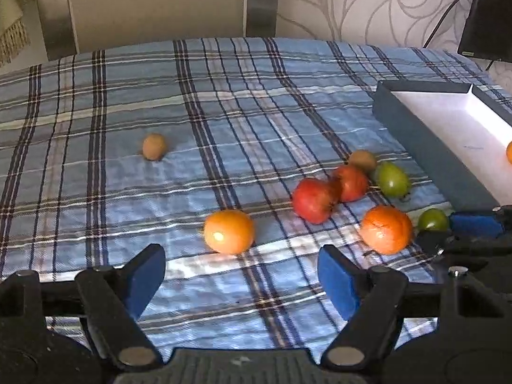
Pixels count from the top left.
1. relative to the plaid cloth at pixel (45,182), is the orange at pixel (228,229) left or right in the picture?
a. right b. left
a
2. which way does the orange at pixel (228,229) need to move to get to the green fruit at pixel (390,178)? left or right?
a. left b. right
b
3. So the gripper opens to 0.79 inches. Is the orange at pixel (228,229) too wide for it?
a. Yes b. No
a
